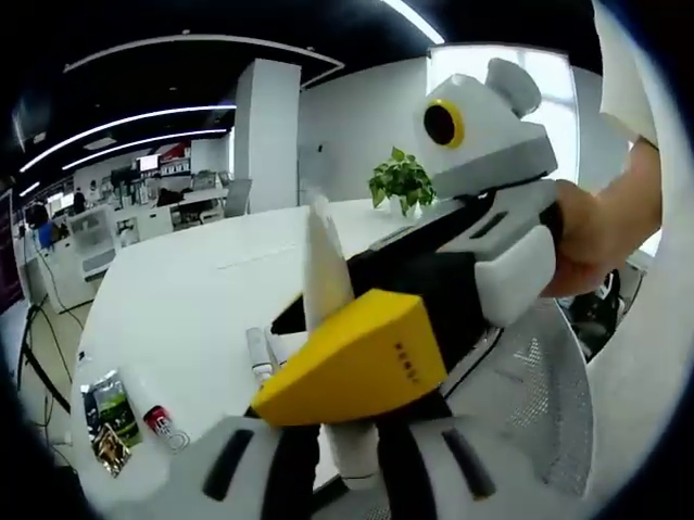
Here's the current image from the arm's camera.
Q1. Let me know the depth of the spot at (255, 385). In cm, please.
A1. 25.9 centimetres

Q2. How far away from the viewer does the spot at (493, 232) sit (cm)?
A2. 5.7 centimetres

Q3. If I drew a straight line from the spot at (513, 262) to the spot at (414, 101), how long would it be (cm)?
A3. 292.4 centimetres

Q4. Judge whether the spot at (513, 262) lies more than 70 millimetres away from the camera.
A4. no

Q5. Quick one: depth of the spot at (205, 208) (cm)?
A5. 233.5 centimetres

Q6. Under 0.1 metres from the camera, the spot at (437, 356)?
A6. yes

